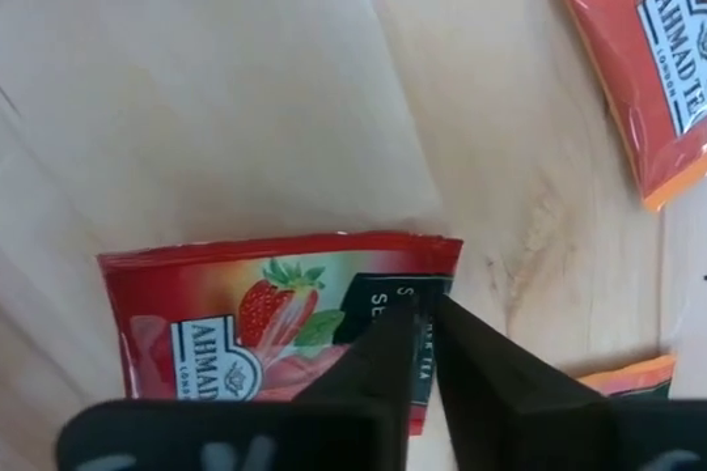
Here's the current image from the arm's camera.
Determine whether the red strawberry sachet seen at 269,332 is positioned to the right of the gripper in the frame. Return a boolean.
false
